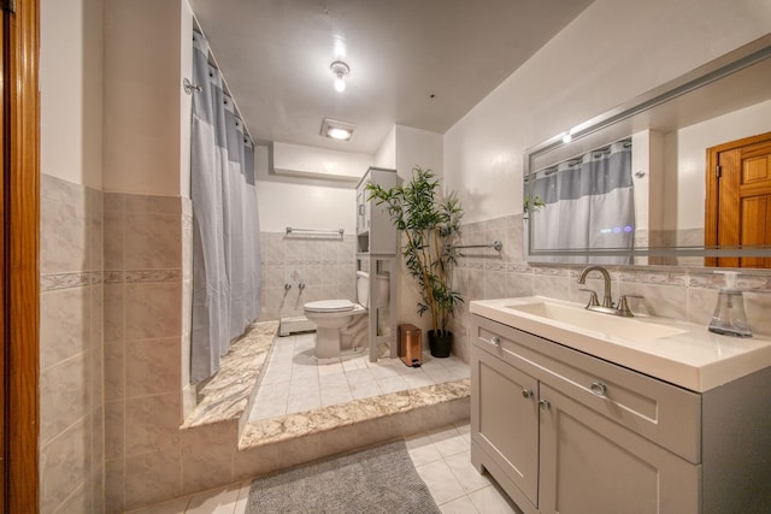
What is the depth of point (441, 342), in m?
2.256
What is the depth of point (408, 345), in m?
2.078
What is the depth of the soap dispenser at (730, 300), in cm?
75.8
